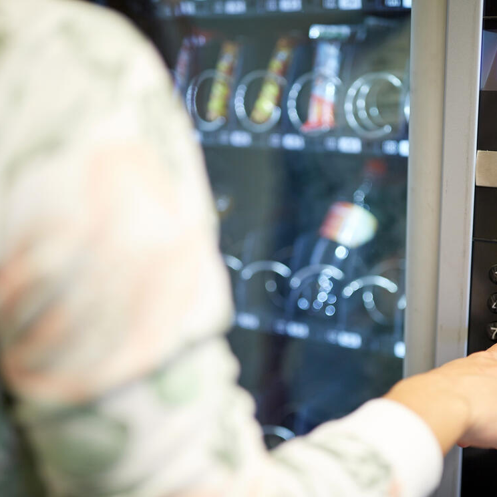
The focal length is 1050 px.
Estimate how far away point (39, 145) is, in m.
0.66
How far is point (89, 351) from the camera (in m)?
0.67
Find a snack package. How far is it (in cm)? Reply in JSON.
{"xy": [324, 87], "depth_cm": 146.5}
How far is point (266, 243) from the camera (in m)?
1.60
